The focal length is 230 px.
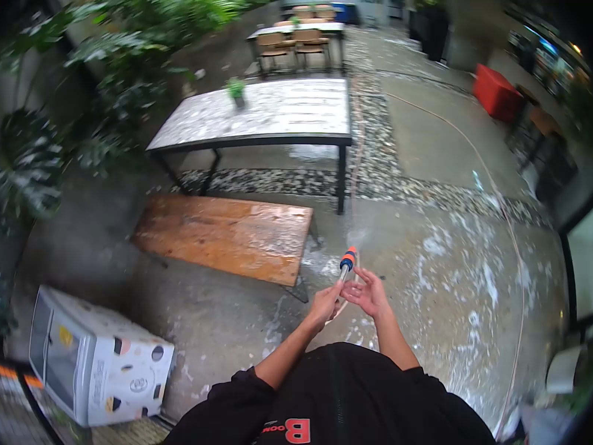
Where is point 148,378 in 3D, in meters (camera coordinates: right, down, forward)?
(-0.862, 0.924, 0.892)

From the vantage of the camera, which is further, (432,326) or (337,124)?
(432,326)

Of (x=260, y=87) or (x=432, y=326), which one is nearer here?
(x=432, y=326)

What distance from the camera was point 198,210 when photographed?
1214mm

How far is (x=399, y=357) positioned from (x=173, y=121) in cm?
171.1

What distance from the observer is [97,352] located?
1.925 feet

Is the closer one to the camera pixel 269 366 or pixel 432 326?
pixel 269 366

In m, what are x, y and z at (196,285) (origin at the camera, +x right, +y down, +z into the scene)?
(-0.719, 0.454, 1.482)

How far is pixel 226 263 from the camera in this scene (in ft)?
3.195

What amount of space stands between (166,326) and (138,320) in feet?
0.848

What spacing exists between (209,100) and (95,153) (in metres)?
0.848

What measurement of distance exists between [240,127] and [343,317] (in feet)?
4.013

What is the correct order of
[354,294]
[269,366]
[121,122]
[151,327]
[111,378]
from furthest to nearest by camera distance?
[151,327] > [121,122] > [111,378] > [354,294] > [269,366]

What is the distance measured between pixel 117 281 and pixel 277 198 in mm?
1483

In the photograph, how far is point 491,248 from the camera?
4.166 ft

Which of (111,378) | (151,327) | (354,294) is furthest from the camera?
(151,327)

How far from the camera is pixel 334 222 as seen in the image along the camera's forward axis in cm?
154.1

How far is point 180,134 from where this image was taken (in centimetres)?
115.6

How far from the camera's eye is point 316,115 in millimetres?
1027

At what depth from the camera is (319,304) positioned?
43.4 cm

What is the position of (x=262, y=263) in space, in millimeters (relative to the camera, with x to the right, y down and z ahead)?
(-148, 176, 972)

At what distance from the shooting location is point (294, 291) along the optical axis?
1.241 m

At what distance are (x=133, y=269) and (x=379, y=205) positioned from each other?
1998mm
